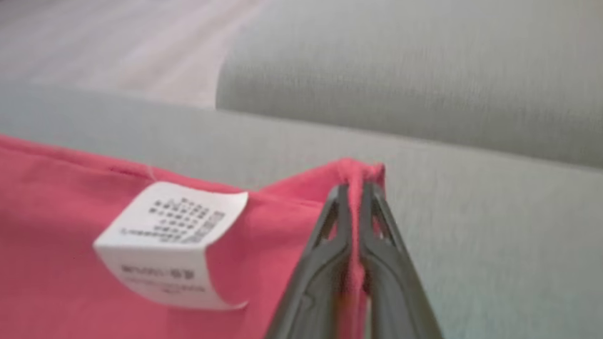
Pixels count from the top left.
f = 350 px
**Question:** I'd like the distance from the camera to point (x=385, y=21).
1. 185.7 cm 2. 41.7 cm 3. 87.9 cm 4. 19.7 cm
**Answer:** 2

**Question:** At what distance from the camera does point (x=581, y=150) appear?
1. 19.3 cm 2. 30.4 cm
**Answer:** 2

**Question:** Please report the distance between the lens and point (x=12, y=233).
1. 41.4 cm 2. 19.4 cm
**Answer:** 2

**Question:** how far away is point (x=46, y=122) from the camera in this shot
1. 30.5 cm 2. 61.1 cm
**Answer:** 1

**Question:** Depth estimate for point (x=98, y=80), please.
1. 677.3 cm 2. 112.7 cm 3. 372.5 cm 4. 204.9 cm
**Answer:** 2

